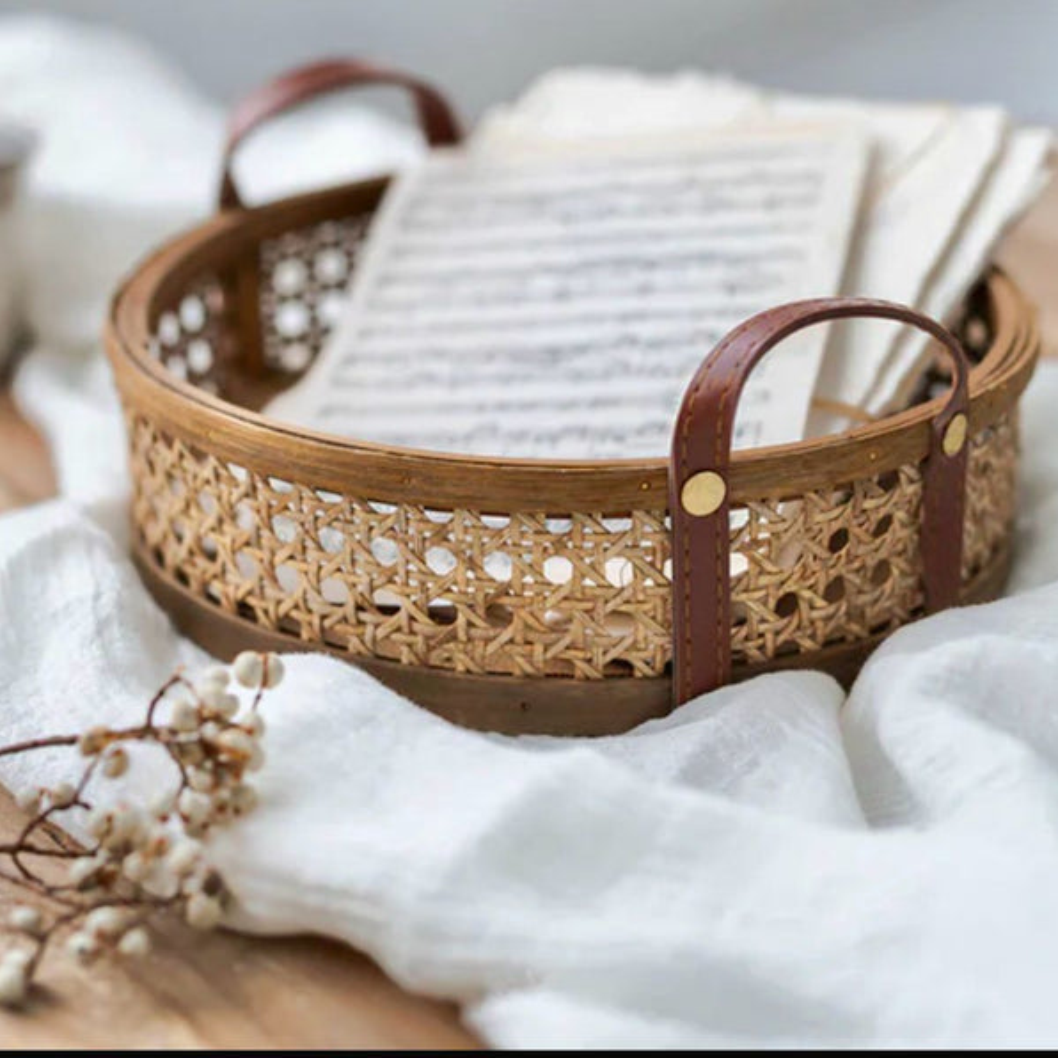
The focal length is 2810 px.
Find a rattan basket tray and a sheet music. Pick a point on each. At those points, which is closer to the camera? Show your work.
Rattan basket tray: pixel (533, 531), depth: about 81.9 cm
Sheet music: pixel (584, 293), depth: about 102.4 cm
Depths: 81.9 < 102.4
Closer: rattan basket tray
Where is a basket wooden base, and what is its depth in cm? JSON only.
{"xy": [512, 691], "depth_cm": 84.1}
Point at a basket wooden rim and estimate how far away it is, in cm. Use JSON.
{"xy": [481, 471], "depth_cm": 81.2}
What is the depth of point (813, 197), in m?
1.015
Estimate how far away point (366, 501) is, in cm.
83.5
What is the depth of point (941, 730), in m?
0.796
